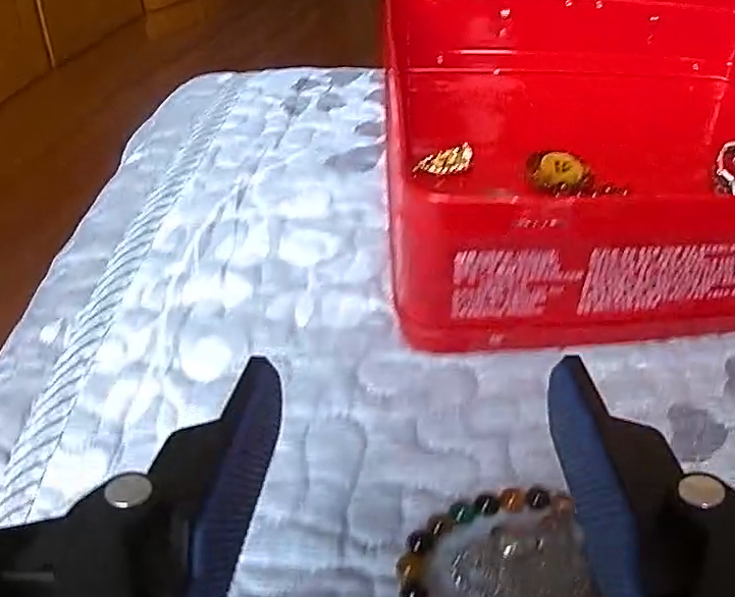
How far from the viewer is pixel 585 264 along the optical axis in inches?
7.42

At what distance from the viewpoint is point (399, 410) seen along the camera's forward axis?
20.6cm

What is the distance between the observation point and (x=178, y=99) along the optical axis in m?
0.364

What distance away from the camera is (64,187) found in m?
1.118

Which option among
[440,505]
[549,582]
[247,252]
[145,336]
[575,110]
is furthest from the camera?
[575,110]

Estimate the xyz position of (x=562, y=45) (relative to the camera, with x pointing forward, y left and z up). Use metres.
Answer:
(0.355, -0.121, 0.157)

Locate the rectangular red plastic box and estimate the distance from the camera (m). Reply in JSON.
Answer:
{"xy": [657, 204], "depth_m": 0.171}

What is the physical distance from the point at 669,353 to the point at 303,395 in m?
0.133

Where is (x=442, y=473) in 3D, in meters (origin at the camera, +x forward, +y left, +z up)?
(0.189, -0.023, -0.054)

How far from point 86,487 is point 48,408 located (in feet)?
0.125

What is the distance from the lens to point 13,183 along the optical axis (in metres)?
1.130

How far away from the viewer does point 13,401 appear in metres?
0.206

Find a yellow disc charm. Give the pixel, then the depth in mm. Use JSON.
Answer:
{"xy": [558, 168], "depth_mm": 280}

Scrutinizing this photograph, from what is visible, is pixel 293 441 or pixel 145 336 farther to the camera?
pixel 145 336

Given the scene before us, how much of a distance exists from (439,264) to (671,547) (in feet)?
0.424

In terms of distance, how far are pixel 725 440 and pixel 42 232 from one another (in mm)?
1121

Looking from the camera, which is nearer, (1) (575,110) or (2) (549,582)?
(2) (549,582)

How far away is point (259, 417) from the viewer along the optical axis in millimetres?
109

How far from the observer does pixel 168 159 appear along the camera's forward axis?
31.2 centimetres

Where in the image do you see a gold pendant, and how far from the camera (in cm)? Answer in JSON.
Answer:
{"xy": [444, 160], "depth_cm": 29.1}

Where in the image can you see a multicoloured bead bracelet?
[494,559]
